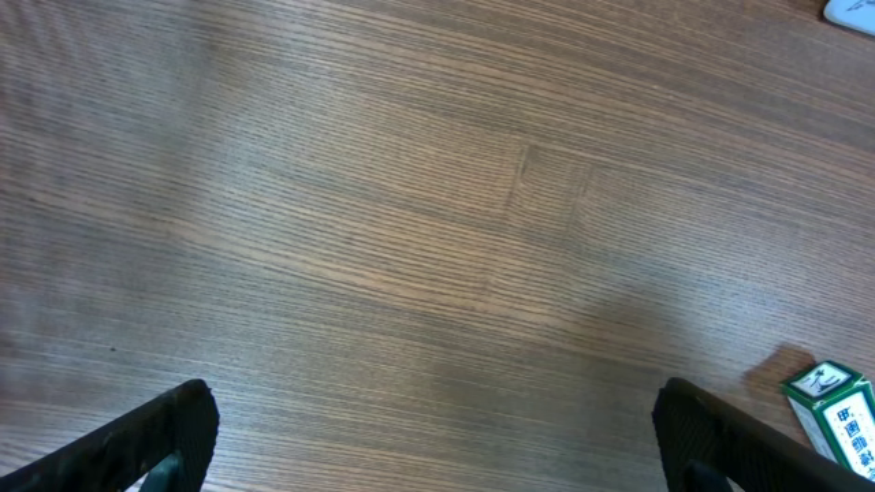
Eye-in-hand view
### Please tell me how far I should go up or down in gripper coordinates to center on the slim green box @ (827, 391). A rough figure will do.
0.11 meters down

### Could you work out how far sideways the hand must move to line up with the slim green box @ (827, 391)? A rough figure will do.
0.22 meters right

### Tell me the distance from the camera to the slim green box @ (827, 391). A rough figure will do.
Approx. 0.25 meters

